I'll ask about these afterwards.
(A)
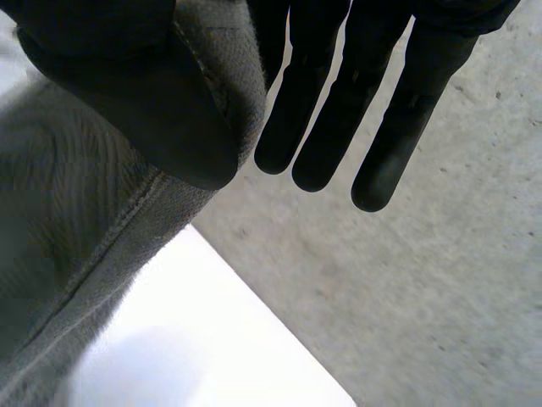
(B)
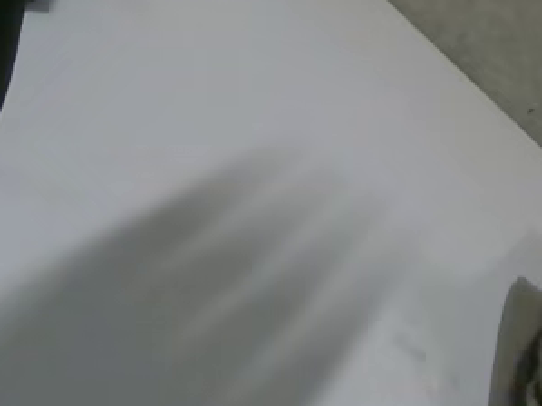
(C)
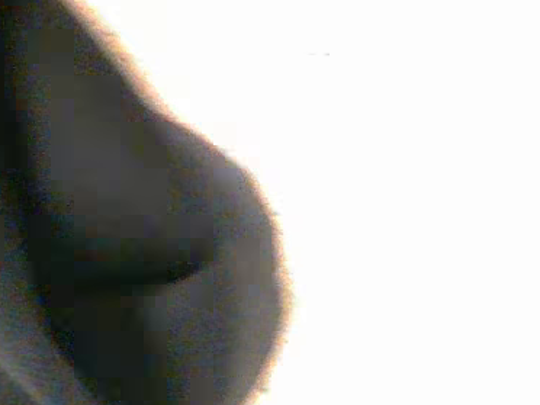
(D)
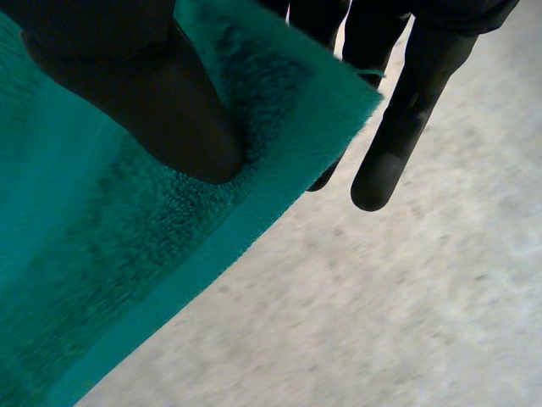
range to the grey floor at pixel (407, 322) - 56.5 cm.
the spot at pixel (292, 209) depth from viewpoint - 56.6 cm.
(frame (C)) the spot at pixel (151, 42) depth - 50.8 cm.
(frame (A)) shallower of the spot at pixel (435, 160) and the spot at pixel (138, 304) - The spot at pixel (138, 304).
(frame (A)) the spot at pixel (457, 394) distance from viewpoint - 63.2 cm.
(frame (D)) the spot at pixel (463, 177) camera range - 68.6 cm.
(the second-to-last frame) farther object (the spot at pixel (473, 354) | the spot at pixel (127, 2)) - The spot at pixel (473, 354).
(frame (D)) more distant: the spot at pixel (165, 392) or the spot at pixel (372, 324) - The spot at pixel (372, 324).
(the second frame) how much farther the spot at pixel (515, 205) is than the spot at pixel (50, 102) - 21.1 cm.
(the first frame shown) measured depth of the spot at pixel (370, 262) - 65.9 cm.
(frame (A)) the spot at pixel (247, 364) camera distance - 53.2 cm.
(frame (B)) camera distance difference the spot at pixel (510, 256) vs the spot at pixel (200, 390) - 19.4 cm.
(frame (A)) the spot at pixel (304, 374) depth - 63.1 cm.
